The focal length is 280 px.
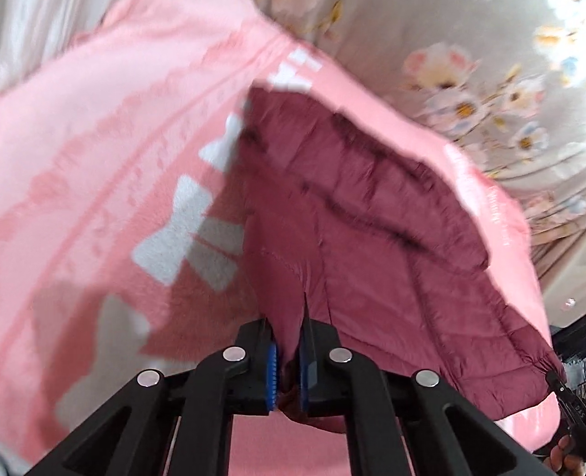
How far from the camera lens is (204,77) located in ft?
1.310

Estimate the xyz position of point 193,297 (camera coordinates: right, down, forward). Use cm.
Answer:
(-8.0, 4.8, 21.3)

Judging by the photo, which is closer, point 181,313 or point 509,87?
point 181,313

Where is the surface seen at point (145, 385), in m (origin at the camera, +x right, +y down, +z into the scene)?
(-0.040, 0.041, 0.062)

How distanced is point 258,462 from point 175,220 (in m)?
0.219

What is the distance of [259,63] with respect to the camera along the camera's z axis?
49.4 centimetres

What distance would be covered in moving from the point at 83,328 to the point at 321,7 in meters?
0.777

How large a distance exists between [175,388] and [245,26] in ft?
2.073

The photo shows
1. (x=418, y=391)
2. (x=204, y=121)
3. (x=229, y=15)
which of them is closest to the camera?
(x=418, y=391)

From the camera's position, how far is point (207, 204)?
268 millimetres

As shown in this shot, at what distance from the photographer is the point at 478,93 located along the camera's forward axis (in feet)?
1.978

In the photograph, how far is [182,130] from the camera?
30.5cm

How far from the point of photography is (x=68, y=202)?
0.629 ft

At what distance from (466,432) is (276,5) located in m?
0.825

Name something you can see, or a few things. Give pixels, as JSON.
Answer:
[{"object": "maroon quilted jacket", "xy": [379, 227]}]

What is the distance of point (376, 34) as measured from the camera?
21.56 inches

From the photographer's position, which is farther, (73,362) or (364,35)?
(364,35)

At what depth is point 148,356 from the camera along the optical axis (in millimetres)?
170
